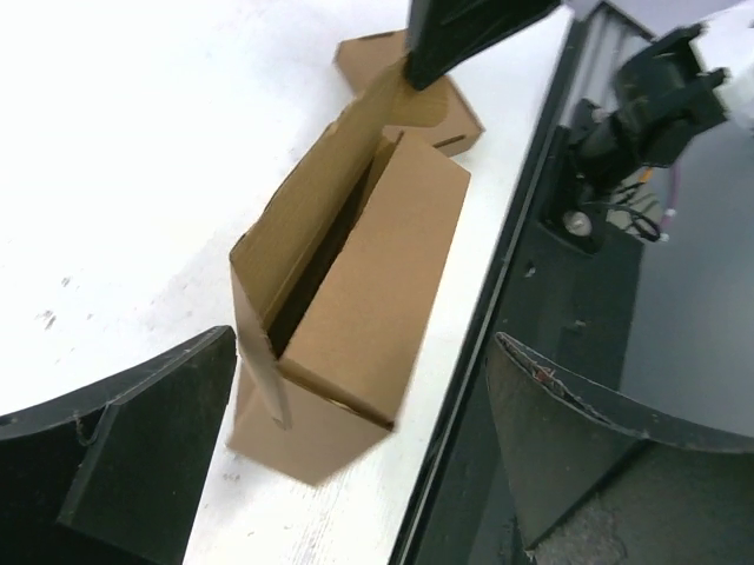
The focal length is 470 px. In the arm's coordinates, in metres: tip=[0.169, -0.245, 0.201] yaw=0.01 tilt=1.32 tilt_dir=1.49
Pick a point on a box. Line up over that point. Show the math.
Box: at (362, 58)
Going straight down, the gripper lands at: (281, 418)
Error right in the image ≈ 0.038 m
Error up in the image ≈ 0.314 m
Image right, in the arm's axes = (cos(yaw), sin(yaw)) = (cos(0.01), sin(0.01)) = (1.000, 0.010)
Image up, in the arm's axes = (-sin(yaw), cos(yaw)) = (-0.010, 1.000)
Move = error right × image right + error up × image up = 0.038 × (1.000, 0.010) + 0.314 × (-0.010, 1.000) = (0.035, 0.314) m
Goal = tip + move = (0.169, -0.245) + (0.035, 0.314) = (0.204, 0.069) m
Length of the move = √(0.035² + 0.314²) = 0.316 m
Lined up before the move (within 0.02 m)? 0.316 ≥ 0.02, so no
